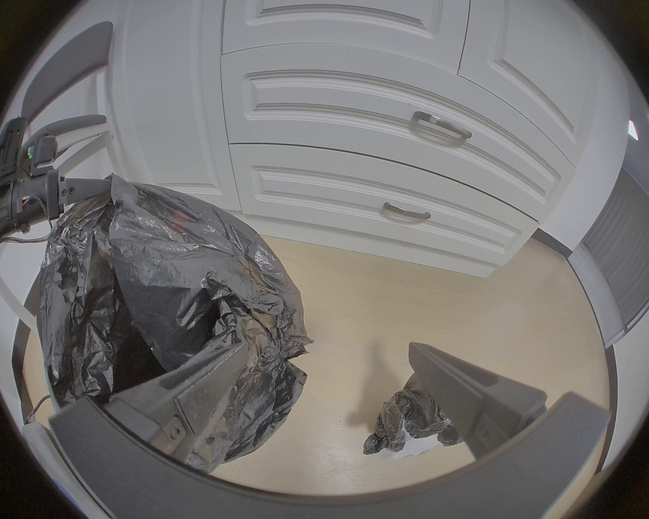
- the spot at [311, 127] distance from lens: 27 cm.
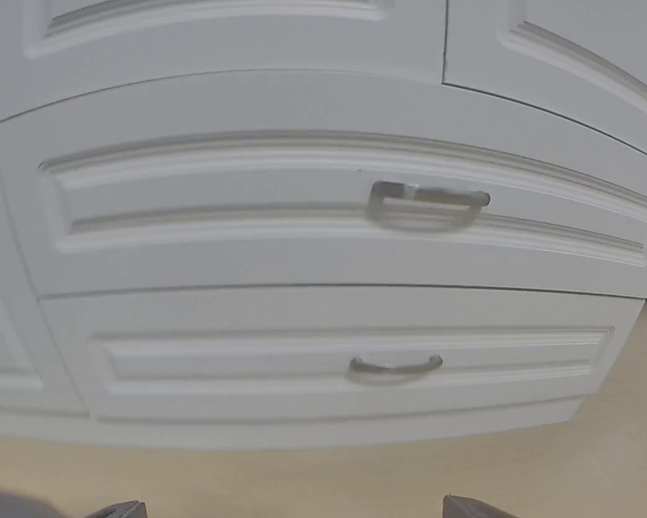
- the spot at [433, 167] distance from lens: 28 cm.
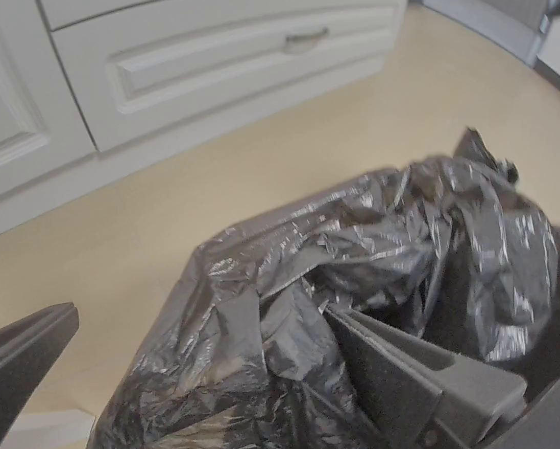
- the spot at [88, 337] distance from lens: 26 cm.
